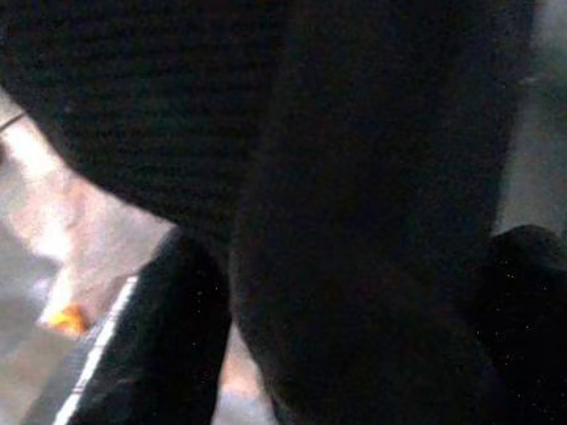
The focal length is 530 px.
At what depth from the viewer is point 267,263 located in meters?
0.058

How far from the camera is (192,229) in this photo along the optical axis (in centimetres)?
6.8

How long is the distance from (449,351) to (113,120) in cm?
5.0

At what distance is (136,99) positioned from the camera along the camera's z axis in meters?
0.066

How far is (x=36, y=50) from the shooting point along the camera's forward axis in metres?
0.069

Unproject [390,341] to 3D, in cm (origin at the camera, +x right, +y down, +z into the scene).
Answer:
(1.2, 1.5, 6.0)

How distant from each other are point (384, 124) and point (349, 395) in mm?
31

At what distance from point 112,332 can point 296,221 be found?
28 millimetres

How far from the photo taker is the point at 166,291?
0.072m

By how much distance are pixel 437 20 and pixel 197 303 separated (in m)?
0.047

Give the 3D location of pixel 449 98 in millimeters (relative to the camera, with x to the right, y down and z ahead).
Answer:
(20, -14, 64)

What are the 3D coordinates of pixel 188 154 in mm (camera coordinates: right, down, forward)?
(-11, -7, 64)

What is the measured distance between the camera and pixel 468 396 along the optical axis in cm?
6.2

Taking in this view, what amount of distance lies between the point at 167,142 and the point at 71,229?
1050 mm

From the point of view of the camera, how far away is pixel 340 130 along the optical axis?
59 mm

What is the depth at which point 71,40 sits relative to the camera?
67 mm

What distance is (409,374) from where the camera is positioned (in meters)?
0.060
